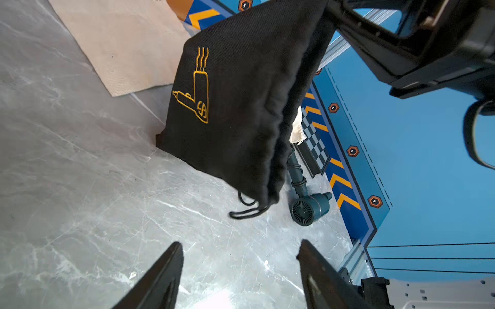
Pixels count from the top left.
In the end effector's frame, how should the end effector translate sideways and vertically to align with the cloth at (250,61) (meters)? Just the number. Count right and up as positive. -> (0.007, 0.085)
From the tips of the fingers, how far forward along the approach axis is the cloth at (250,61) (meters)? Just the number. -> 0.111
